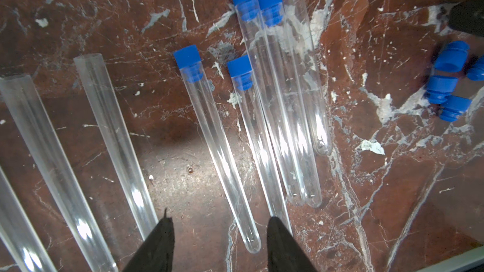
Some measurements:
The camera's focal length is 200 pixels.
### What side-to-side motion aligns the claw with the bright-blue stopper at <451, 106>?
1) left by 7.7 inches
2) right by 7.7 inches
2)

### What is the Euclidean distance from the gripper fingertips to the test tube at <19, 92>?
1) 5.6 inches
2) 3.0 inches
1)

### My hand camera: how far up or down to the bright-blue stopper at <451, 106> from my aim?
up by 0.8 inches

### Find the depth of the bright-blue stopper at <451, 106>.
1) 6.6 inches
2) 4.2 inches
1)

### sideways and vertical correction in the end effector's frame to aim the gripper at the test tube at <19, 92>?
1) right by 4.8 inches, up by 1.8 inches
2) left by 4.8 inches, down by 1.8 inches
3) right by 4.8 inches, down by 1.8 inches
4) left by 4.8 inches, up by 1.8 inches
4)

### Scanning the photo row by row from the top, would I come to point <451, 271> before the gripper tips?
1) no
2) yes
1)

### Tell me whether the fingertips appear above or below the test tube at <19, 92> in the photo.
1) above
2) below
2)

